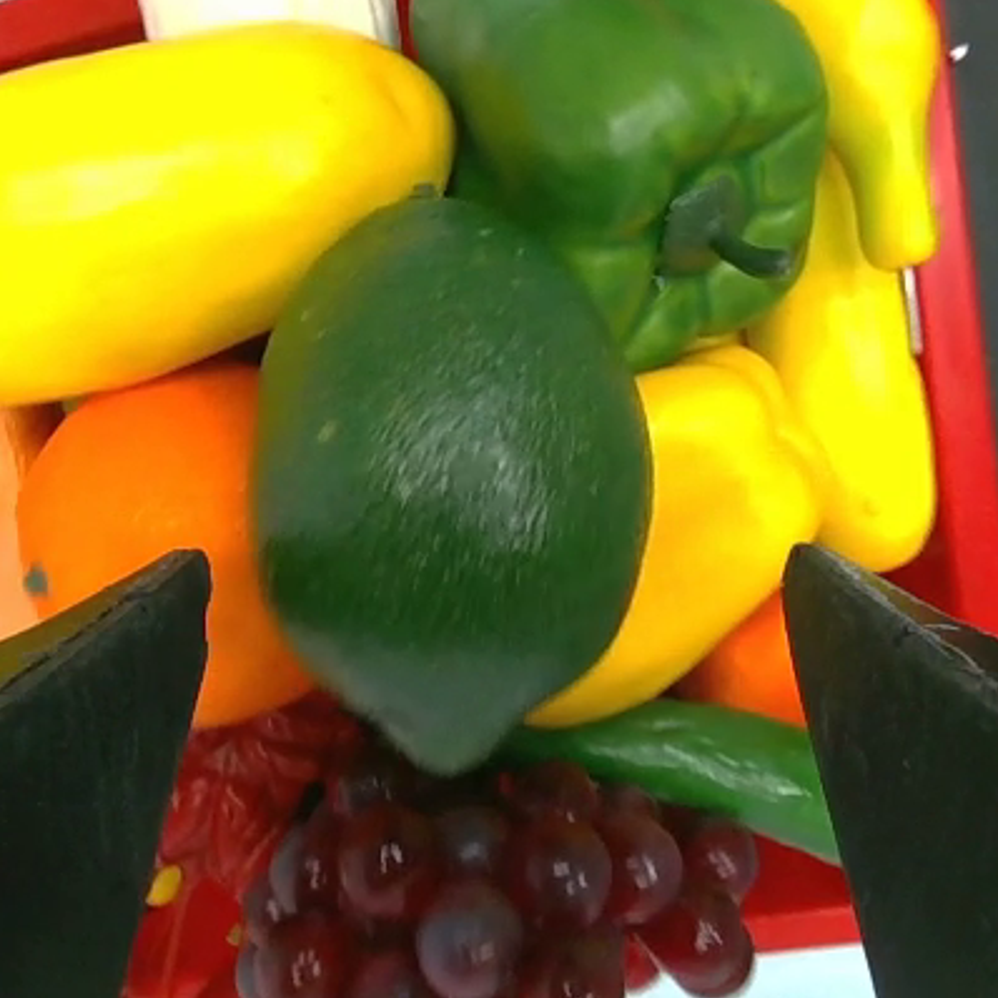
- Hey, how wide's the dark green avocado? Tell me briefly.
- 68 mm wide.
- Work out how far the green pepper at (638, 126) is from the dark green avocado at (450, 477). Tell me briefly.
- I get 72 mm.
- How far back from the lens is the long yellow squash? Tell me briefly.
- Depth: 157 mm.
